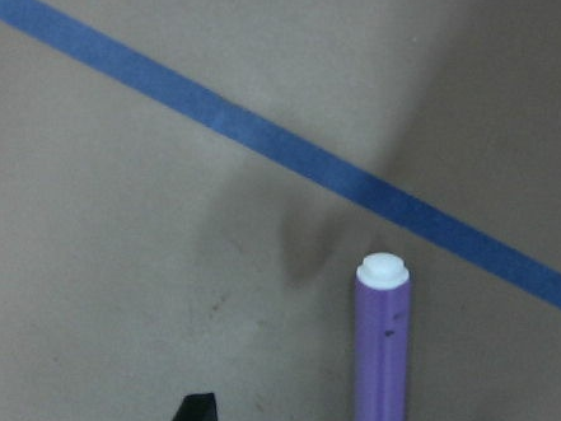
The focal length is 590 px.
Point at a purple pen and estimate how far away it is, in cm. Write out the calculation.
Position in the image: (383, 277)
Opposite edges: (356, 373), (404, 374)
Span in pixels = √((404 - 356)² + (374 - 373)²) = 48 px
Real span ≈ 1.5 cm
Depth = focal length · real span / span in pixels = 590 · 1.5 / 48 = 18.4 cm
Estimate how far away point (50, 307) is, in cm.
18.8
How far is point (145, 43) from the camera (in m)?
0.162
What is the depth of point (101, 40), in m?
0.162
